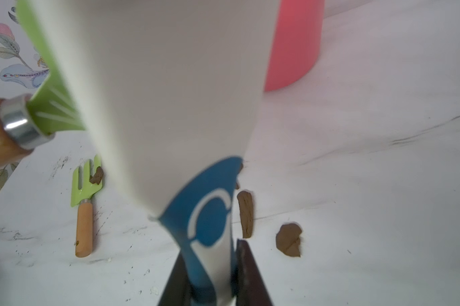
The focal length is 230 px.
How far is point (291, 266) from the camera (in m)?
0.248
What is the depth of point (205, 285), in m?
0.068
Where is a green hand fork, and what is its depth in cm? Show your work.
Location: (81, 193)
Opposite edges: (82, 257), (89, 160)
Size in pixels = sqrt((89 - 82)^2 + (257 - 160)^2) = 97 px
Physical size: about 18.3 cm
Depth = focal length * physical size / size in pixels = 230 * 18.3 / 97 = 43.4 cm
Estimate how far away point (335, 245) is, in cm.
24.2
